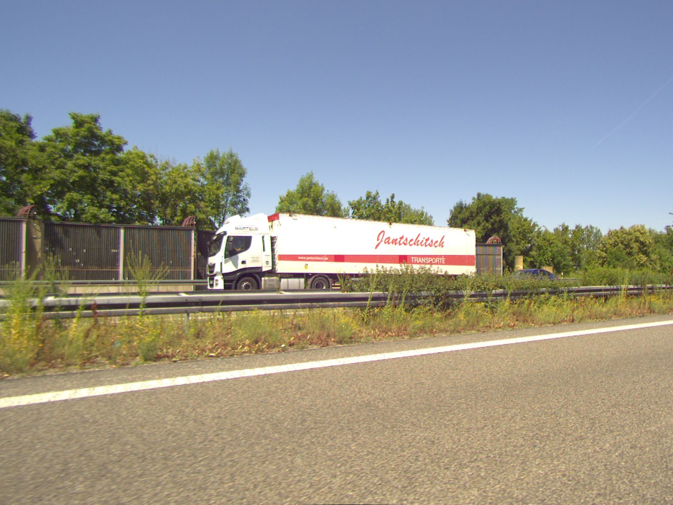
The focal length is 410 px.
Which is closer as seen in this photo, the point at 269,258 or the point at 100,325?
the point at 100,325

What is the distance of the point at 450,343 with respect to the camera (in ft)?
23.4

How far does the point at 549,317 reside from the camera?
10.1 m

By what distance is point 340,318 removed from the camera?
763 centimetres

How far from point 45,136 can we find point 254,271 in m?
17.3

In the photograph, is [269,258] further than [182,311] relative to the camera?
Yes

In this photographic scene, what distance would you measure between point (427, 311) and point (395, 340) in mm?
1837

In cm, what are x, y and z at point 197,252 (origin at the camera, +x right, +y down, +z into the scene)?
(-919, 3, 2777)

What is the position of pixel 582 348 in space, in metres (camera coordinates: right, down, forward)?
(4.19, 1.57, 6.87)

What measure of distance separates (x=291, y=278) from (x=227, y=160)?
49.2ft

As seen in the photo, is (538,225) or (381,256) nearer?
(381,256)

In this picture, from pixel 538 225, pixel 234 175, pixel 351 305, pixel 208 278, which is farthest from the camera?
pixel 538 225

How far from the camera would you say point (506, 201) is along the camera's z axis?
5402 cm

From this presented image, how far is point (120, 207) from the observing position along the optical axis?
27688 millimetres

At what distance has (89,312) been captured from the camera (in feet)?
21.8

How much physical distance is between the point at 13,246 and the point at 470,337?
945 inches

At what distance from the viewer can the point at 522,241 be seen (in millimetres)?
47744

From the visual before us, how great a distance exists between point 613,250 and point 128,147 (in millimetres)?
60821

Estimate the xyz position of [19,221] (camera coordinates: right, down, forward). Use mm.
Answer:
(-16452, -1562, 22183)

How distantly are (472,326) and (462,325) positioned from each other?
30cm

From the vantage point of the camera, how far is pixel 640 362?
19.8 feet

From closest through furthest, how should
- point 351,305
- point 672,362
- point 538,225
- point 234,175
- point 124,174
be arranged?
point 672,362, point 351,305, point 124,174, point 234,175, point 538,225

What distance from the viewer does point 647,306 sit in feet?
41.4
